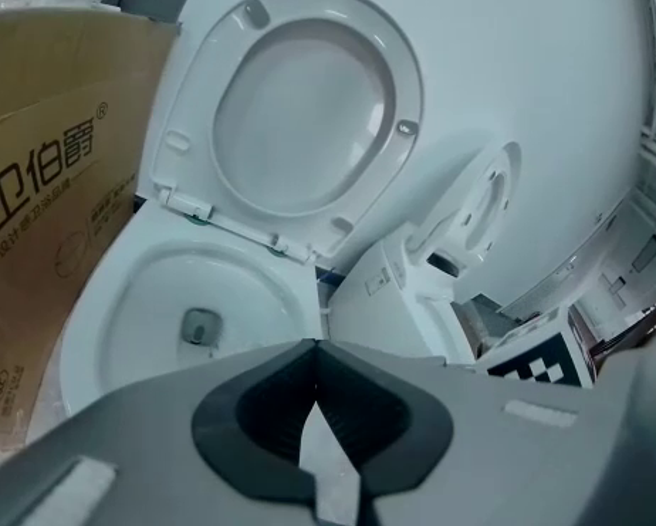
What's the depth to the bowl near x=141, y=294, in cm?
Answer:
Roughly 27.7 cm
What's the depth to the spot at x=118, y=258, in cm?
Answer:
Roughly 21.3 cm
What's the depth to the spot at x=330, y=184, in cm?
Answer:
Roughly 34.3 cm
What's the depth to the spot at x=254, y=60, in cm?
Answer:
Roughly 19.4 cm
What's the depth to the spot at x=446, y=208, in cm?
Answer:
Roughly 58.7 cm
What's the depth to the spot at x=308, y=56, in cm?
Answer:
Roughly 20.6 cm
